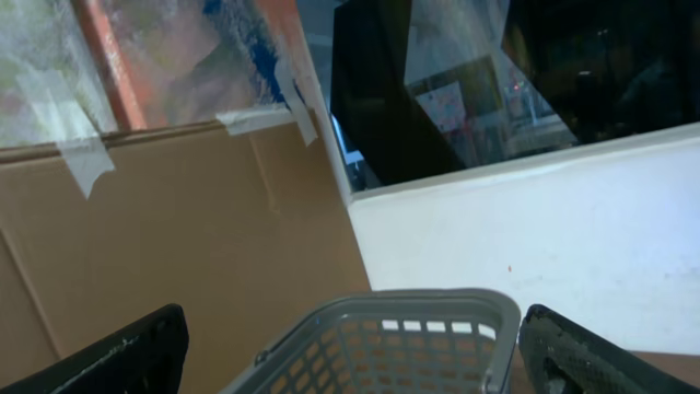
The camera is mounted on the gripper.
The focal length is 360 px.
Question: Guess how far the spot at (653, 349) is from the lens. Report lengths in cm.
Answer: 60.5 cm

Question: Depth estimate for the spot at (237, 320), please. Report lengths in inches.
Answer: 21.8 in

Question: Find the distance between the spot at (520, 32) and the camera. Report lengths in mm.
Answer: 603 mm

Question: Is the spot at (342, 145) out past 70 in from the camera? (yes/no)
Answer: no

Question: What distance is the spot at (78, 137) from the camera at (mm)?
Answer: 425 mm

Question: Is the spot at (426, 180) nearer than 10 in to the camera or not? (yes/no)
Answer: no

